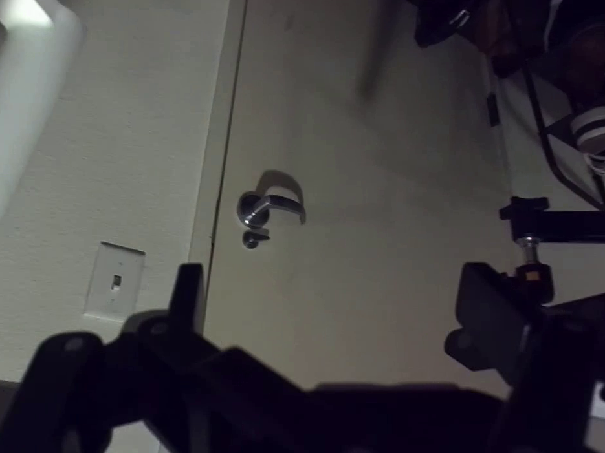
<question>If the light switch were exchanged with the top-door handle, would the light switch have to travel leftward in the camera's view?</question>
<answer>no</answer>
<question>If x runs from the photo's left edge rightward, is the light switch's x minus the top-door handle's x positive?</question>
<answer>no</answer>
